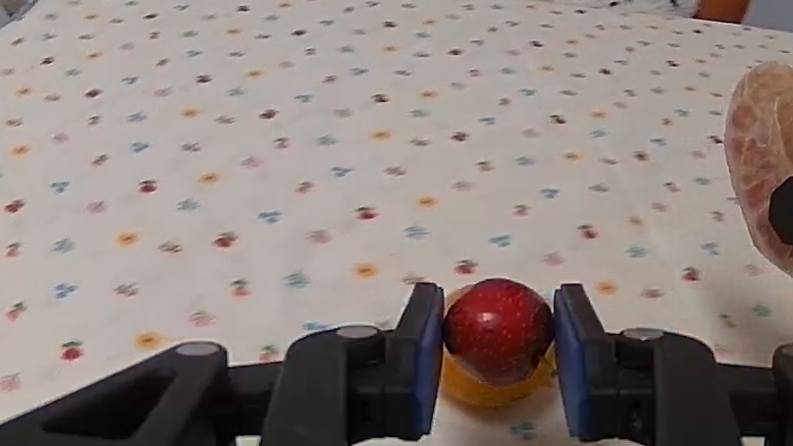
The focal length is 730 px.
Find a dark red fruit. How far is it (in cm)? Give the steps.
Location: (497, 324)
Endpoints: (468, 370), (529, 289)
Size in the image = sqrt((529 - 468)**2 + (370 - 289)**2) = 101 px
Physical size ~ 2.0 cm
Distance = focal length * physical size / size in the image = 730 * 2.0 / 101 = 14.5 cm
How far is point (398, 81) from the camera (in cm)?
37.3
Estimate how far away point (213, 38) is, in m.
0.375
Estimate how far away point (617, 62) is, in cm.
44.3
